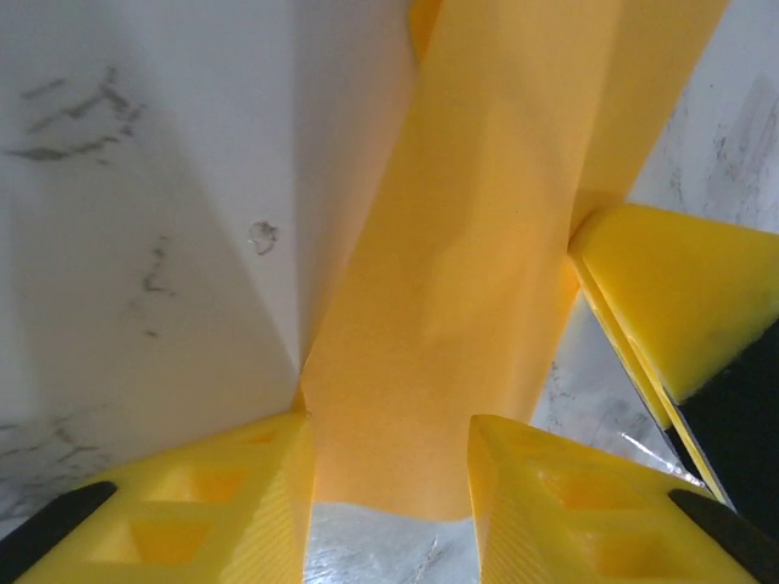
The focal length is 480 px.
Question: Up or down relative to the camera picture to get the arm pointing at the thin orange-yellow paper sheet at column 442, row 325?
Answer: Up.

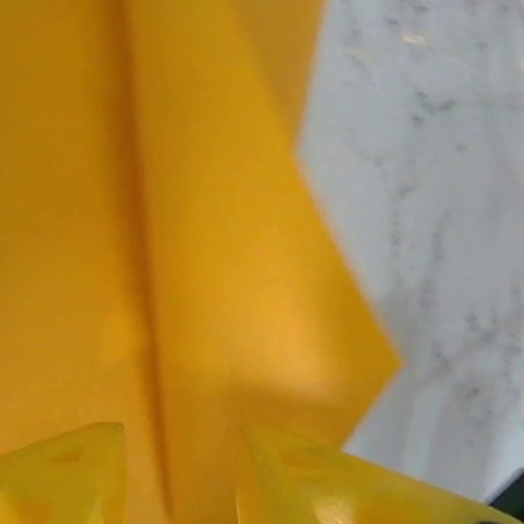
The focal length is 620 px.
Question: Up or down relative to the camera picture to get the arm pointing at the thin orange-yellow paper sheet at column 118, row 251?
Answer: Up.

